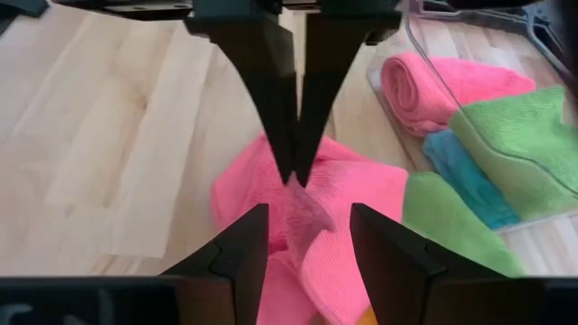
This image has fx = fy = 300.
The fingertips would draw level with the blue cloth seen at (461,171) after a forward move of 148 millimeters.
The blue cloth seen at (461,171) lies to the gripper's right.
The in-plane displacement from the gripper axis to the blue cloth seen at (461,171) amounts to 146 millimeters right and 43 millimeters down.
